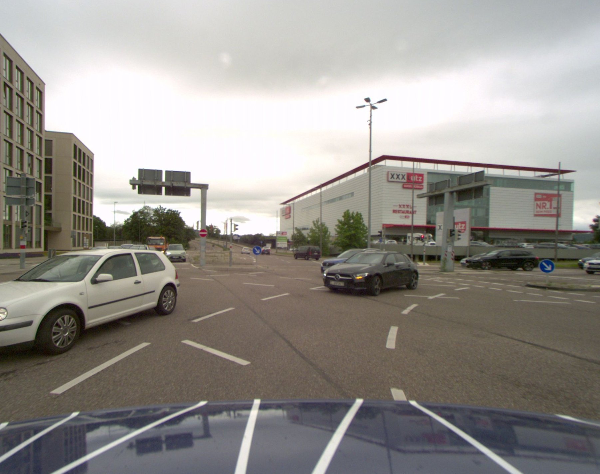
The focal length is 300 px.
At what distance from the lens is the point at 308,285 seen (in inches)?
511

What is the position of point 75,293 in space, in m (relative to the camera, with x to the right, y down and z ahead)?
(-3.47, 0.86, 4.17)

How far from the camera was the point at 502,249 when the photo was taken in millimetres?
42913

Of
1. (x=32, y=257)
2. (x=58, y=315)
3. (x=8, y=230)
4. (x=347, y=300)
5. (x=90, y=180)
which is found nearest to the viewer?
(x=58, y=315)

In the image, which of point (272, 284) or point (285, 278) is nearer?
point (272, 284)

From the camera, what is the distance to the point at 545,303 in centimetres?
1083

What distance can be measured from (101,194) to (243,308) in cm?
6924

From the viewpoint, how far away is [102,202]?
61241mm

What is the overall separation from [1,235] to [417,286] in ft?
148

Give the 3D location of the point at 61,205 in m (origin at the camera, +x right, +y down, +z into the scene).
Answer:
(-46.36, -6.09, 52.64)

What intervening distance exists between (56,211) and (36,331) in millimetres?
65947

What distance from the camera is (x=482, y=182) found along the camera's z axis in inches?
822

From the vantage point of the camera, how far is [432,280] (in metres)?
17.3

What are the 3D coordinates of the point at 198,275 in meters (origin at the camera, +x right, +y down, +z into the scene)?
(-5.60, 2.07, 15.64)

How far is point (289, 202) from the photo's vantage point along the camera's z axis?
209 feet

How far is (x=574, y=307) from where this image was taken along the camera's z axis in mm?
10497

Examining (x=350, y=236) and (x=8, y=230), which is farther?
(x=350, y=236)

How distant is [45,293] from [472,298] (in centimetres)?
1189

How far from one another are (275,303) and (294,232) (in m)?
55.0

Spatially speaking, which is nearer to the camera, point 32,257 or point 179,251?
point 179,251

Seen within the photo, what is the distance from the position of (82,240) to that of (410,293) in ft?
227

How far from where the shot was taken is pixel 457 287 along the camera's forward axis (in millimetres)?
14458

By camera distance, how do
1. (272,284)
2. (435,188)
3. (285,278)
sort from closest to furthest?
(272,284)
(285,278)
(435,188)
